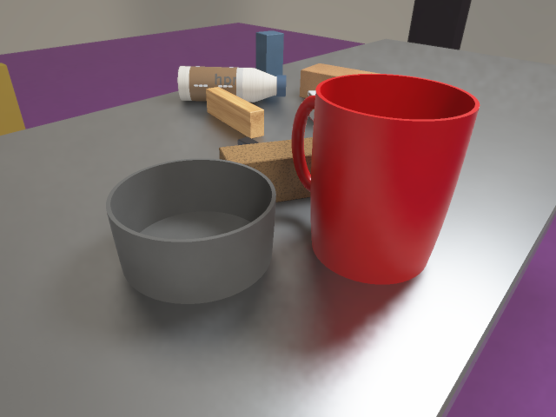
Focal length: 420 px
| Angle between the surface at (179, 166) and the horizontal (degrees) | 88 |
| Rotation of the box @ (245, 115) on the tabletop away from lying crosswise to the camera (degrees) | 55 |
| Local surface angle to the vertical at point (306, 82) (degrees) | 0 |
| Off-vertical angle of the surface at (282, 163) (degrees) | 1 |
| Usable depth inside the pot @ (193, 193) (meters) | 0.05 |
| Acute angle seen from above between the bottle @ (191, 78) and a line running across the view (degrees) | 0 |
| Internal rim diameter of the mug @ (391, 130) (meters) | 0.09 |
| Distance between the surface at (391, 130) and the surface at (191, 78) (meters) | 0.42 |
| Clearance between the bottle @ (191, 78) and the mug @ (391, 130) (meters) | 0.27 |
